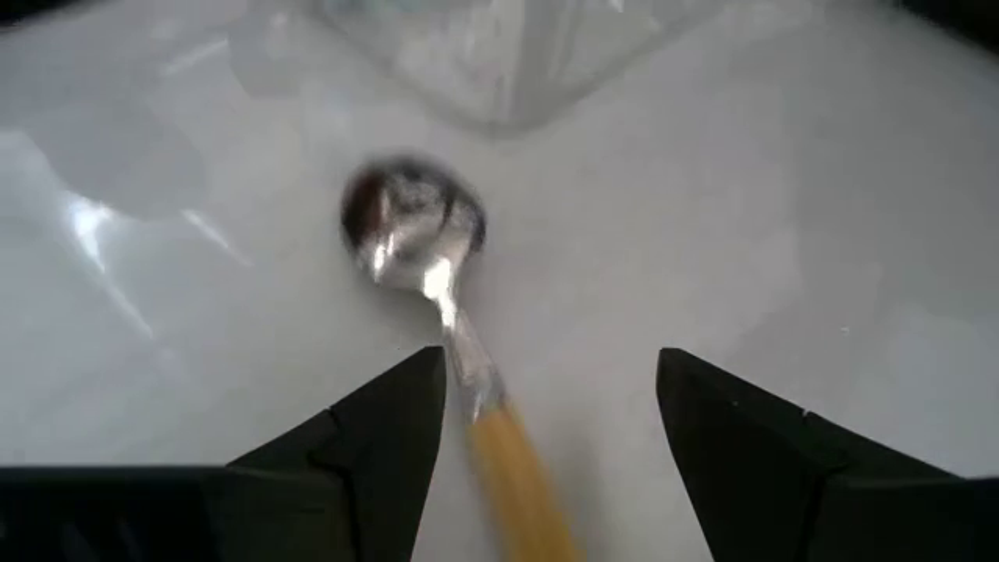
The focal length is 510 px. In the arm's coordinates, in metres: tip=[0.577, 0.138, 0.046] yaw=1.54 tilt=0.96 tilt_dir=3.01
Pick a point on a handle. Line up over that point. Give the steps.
Handle: pixel (511, 470)
Going straight down, the gripper lands at: (524, 423)
Error right in the picture ≈ -0.004 m
Error up in the picture ≈ -0.013 m
Picture right, in the arm's axes = (cos(yaw), sin(yaw)) = (cos(1.54), sin(1.54)) = (0.031, 1.000)
Picture up, in the arm's axes = (-sin(yaw), cos(yaw)) = (-1.000, 0.031)
Move = error right × picture right + error up × picture up = -0.004 × (0.031, 1.000) + (-0.013) × (-1.000, 0.031) = (0.013, -0.004) m
Goal = tip + move = (0.577, 0.138) + (0.013, -0.004) = (0.590, 0.134) m
Distance to move = √(0.013² + (-0.004)²) = 0.014 m
Lined up before moving (within 0.02 m)? 0.014 < 0.02, so yes
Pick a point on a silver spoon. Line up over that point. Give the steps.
Silver spoon: pixel (411, 211)
Going straight down, the gripper lands at: (524, 423)
Error right in the picture ≈ -0.038 m
Error up in the picture ≈ 0.062 m
Picture right, in the arm's axes = (cos(yaw), sin(yaw)) = (cos(1.54), sin(1.54)) = (0.031, 1.000)
Picture up, in the arm's axes = (-sin(yaw), cos(yaw)) = (-1.000, 0.031)
Move = error right × picture right + error up × picture up = -0.038 × (0.031, 1.000) + 0.062 × (-1.000, 0.031) = (-0.063, -0.036) m
Goal = tip + move = (0.577, 0.138) + (-0.063, -0.036) = (0.514, 0.102) m
Distance to move = √((-0.063)² + (-0.036)²) = 0.073 m
Lined up before moving (within 0.02 m)? 0.073 ≥ 0.02, so no
